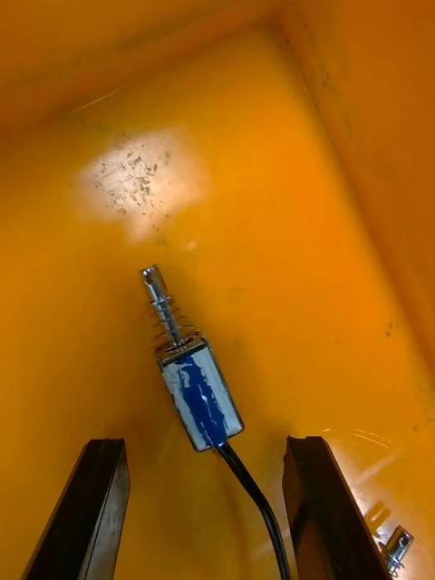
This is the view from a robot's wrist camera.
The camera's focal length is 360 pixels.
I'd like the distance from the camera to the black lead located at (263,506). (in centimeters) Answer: 10.3
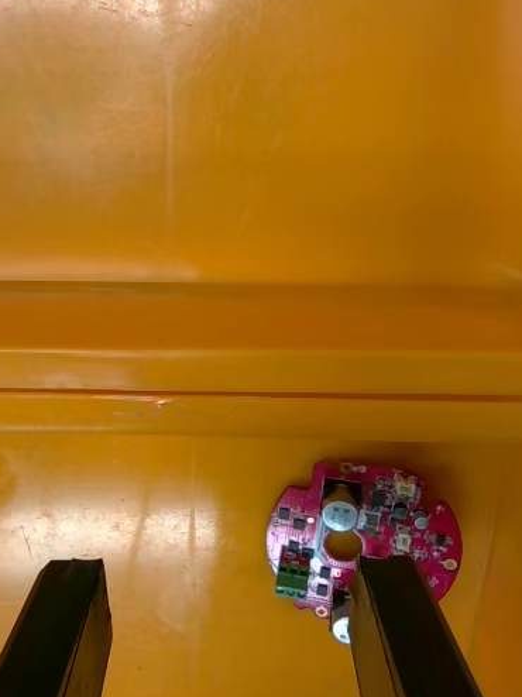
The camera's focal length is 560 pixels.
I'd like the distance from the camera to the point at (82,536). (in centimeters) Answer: 27.8
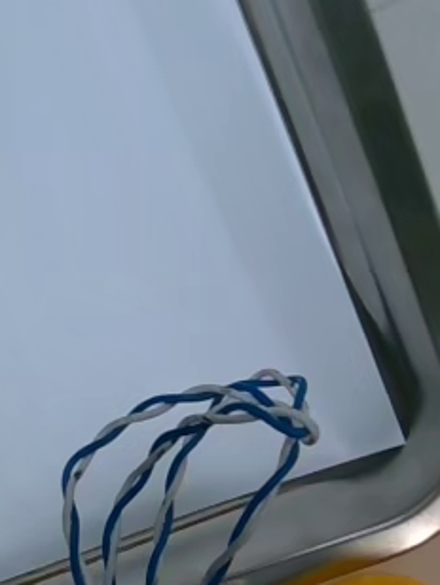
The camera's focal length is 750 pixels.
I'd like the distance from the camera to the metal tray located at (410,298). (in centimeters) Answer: 19.8
